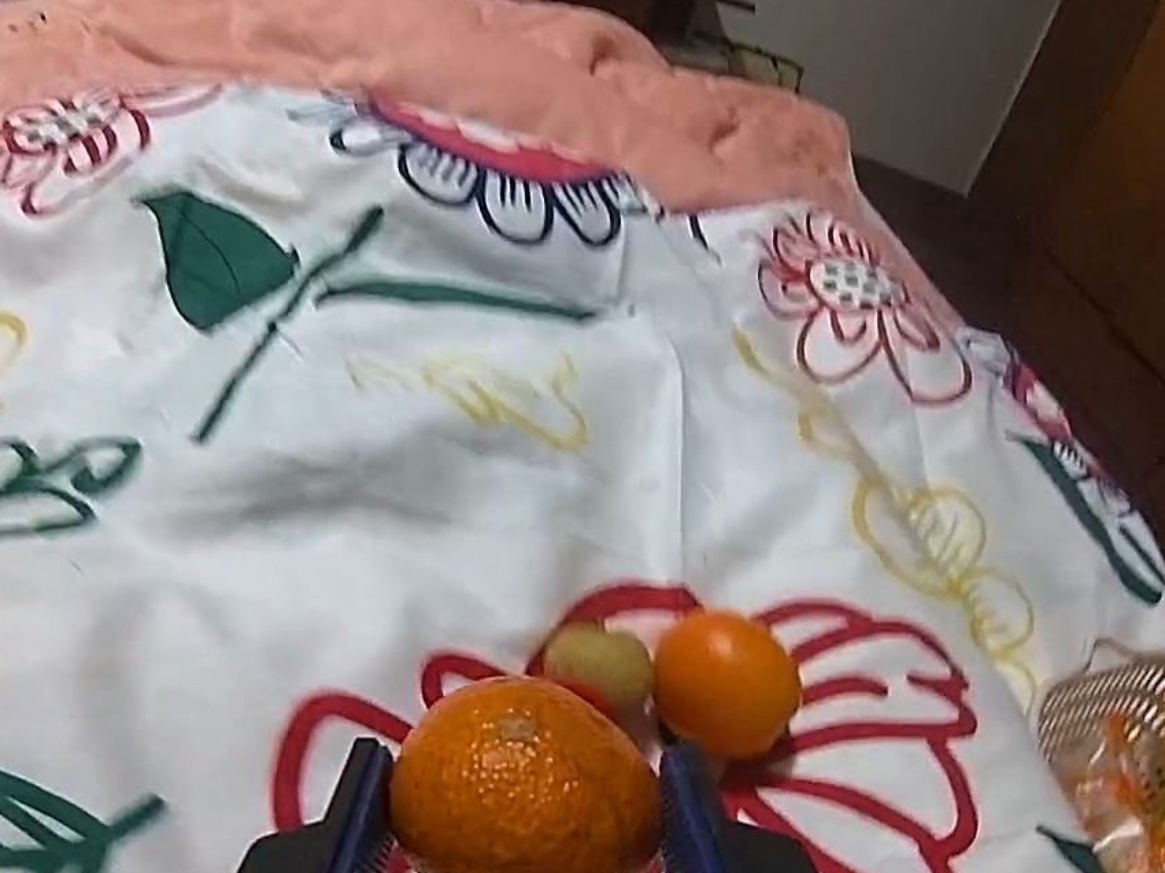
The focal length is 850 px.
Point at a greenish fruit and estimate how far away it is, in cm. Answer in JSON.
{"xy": [596, 662], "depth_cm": 21.4}
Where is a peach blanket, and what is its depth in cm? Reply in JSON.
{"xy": [392, 52], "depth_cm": 74.5}
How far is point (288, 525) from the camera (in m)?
0.228
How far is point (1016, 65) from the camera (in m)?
2.575
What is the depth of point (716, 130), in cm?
92.1
